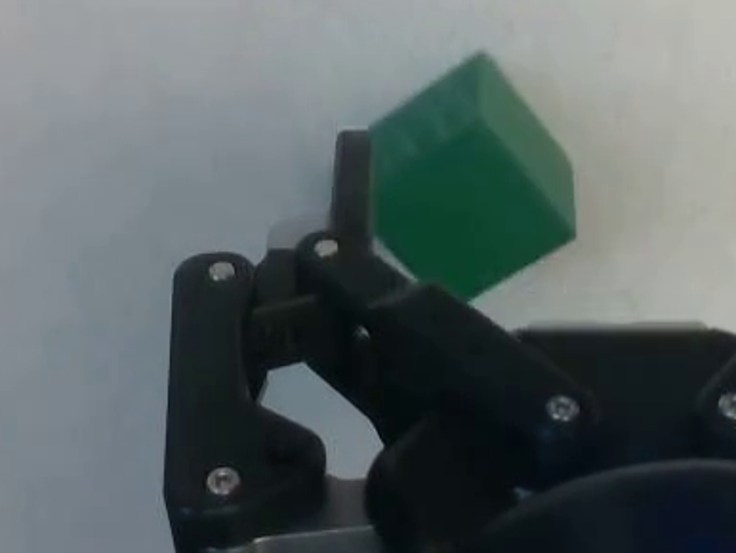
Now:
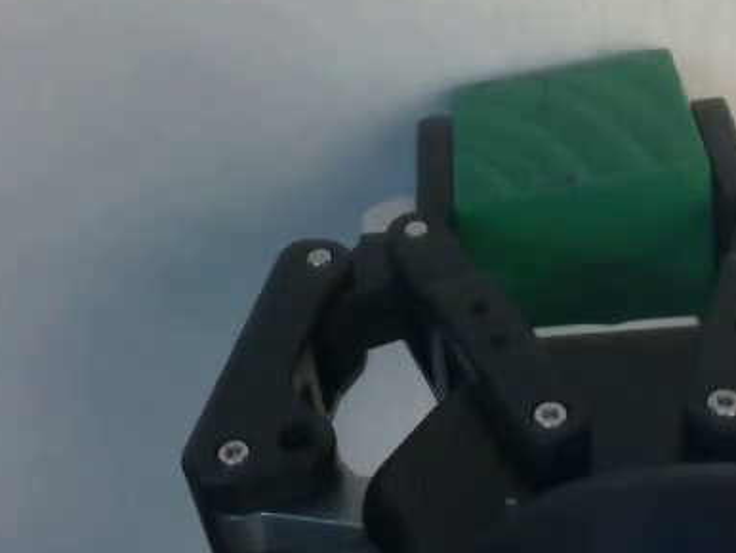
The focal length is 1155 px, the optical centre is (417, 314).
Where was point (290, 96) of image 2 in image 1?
[255, 111]
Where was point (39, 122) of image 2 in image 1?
[83, 144]
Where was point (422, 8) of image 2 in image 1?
[338, 40]
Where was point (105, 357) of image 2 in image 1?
[147, 320]
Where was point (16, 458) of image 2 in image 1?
[90, 405]
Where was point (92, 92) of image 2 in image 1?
[118, 119]
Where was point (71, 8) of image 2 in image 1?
[98, 61]
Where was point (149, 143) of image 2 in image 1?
[161, 154]
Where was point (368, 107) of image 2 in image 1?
[312, 115]
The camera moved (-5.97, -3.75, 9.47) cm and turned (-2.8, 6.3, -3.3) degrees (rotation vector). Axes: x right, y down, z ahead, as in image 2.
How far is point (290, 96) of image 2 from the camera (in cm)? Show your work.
Match in image 1: (255, 111)
Lens distortion: small
Corrected for the turn = (255, 111) rotated by (2.8, -6.3, 3.3) degrees = (135, 34)
Parallax in x = 135 − 290 = -155 px
Pixels from centre = 135 − 417 = -282 px
Depth = (focal length × move right − pixels from centre × move ahead) ÷ parallax = (1155 × (-5.97) − (-282) × 9.47) ÷ (-155) = (-6895.35 − (-2670.54)) ÷ (-155) = -4224.81 ÷ (-155) = 27.3 cm
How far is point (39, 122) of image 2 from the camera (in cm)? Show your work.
Match in image 1: (83, 144)
Lens distortion: small
Corrected for the turn = (83, 144) rotated by (2.8, -6.3, 3.3) degrees = (-51, 54)
Parallax in x = -51 − 39 = -90 px
Pixels from centre = -51 − 417 = -468 px
Depth = (focal length × move right − pixels from centre × move ahead) ÷ parallax = (1155 × (-5.97) − (-468) × 9.47) ÷ (-90) = (-6895.35 − (-4431.96)) ÷ (-90) = -2463.39 ÷ (-90) = 27.4 cm
